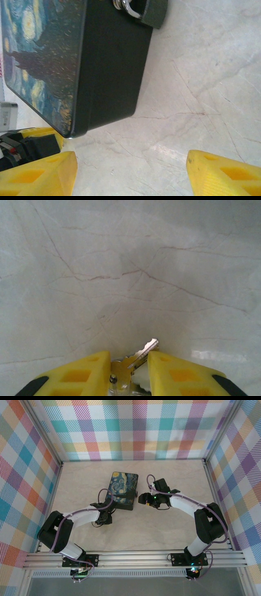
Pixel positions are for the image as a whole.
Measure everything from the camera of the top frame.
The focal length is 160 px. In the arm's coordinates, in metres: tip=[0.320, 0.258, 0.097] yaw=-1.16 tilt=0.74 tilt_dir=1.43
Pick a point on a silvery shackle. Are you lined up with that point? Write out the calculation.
Silvery shackle: pixel (127, 7)
Spot straight below the gripper: (183, 126)
Error right in the image ≈ -0.024 m
Error up in the image ≈ 0.101 m
Image right, in the arm's axes = (cos(yaw), sin(yaw)) = (cos(-1.16), sin(-1.16)) = (0.399, -0.917)
Image up, in the arm's axes = (-sin(yaw), cos(yaw)) = (0.917, 0.399)
Move = error right × image right + error up × image up = -0.024 × (0.399, -0.917) + 0.101 × (0.917, 0.399) = (0.083, 0.062) m
Target = tip + move = (0.320, 0.258) + (0.083, 0.062) = (0.403, 0.320) m
Distance to move = √(0.083² + 0.062²) = 0.104 m
Lined up (within 0.02 m)? 0.104 ≥ 0.02, so no
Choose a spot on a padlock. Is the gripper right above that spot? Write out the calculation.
Padlock: pixel (151, 11)
Spot straight below the gripper: (183, 126)
Error right in the image ≈ -0.017 m
Error up in the image ≈ 0.104 m
Image right, in the arm's axes = (cos(yaw), sin(yaw)) = (cos(-1.16), sin(-1.16)) = (0.399, -0.917)
Image up, in the arm's axes = (-sin(yaw), cos(yaw)) = (0.917, 0.399)
Move = error right × image right + error up × image up = -0.017 × (0.399, -0.917) + 0.104 × (0.917, 0.399) = (0.089, 0.057) m
Target = tip + move = (0.320, 0.258) + (0.089, 0.057) = (0.409, 0.315) m
Distance to move = √(0.089² + 0.057²) = 0.106 m
Lined up (within 0.02 m)? 0.106 ≥ 0.02, so no
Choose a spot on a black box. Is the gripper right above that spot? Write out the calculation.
Black box: pixel (110, 61)
Spot straight below the gripper: (183, 126)
Error right in the image ≈ -0.040 m
Error up in the image ≈ 0.062 m
Image right, in the arm's axes = (cos(yaw), sin(yaw)) = (cos(-1.16), sin(-1.16)) = (0.399, -0.917)
Image up, in the arm's axes = (-sin(yaw), cos(yaw)) = (0.917, 0.399)
Move = error right × image right + error up × image up = -0.040 × (0.399, -0.917) + 0.062 × (0.917, 0.399) = (0.041, 0.061) m
Target = tip + move = (0.320, 0.258) + (0.041, 0.061) = (0.361, 0.319) m
Distance to move = √(0.041² + 0.061²) = 0.073 m
Lined up (within 0.02 m)? 0.073 ≥ 0.02, so no
